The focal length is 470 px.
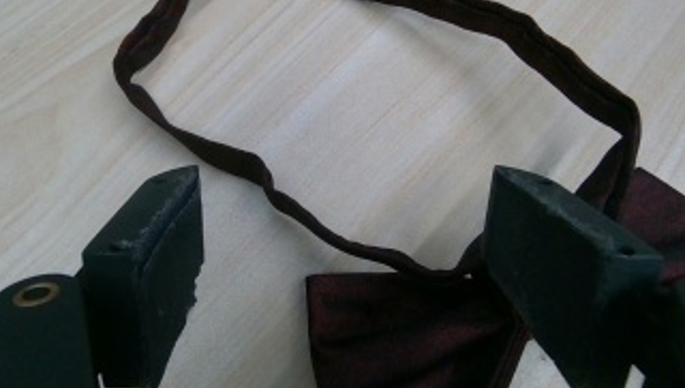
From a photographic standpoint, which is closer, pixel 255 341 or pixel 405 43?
pixel 255 341

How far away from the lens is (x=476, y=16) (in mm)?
169

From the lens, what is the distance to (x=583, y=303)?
72 mm

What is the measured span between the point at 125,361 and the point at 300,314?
68 mm

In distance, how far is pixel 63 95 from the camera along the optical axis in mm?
155

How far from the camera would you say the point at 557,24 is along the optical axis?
0.581 ft

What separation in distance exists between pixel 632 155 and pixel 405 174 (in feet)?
0.219

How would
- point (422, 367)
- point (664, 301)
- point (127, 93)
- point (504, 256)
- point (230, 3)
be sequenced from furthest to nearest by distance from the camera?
point (230, 3)
point (127, 93)
point (422, 367)
point (504, 256)
point (664, 301)

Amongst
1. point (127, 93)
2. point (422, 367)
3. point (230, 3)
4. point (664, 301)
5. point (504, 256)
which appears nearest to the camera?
point (664, 301)

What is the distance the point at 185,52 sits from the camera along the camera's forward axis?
16.4 cm

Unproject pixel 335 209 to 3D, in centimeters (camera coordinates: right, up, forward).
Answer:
(-0.3, -0.5, 14.7)

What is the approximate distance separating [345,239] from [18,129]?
118 mm

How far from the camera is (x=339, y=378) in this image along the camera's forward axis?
0.411ft

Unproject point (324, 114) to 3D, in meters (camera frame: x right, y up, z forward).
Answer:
(-0.007, 0.027, 0.158)

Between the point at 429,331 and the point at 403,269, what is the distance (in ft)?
0.058

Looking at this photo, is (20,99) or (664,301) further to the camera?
(20,99)

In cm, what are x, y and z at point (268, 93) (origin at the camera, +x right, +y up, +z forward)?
(-2.6, 3.5, 16.0)

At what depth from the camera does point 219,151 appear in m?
0.145

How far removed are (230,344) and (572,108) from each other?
0.136 metres

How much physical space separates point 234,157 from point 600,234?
10.4cm

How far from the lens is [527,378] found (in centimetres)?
13.2

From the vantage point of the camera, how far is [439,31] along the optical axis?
0.173 metres
